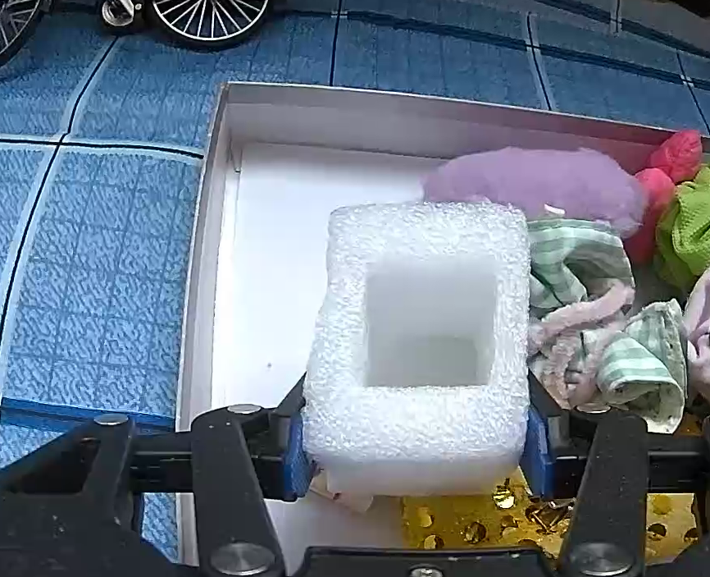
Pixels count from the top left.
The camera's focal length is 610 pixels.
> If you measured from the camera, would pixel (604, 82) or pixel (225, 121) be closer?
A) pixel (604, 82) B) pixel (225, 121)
B
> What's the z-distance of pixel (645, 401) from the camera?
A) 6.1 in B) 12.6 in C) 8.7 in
A
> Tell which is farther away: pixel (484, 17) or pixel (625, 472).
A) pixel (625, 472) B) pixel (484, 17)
B
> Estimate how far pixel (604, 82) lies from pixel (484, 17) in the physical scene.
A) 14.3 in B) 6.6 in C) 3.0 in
C
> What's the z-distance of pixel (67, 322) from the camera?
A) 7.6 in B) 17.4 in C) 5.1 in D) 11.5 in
A
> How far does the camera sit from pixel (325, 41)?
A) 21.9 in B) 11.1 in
B
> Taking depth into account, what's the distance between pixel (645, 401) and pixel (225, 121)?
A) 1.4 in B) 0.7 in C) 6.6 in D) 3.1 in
C
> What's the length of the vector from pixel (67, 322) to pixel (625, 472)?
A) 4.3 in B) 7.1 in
B
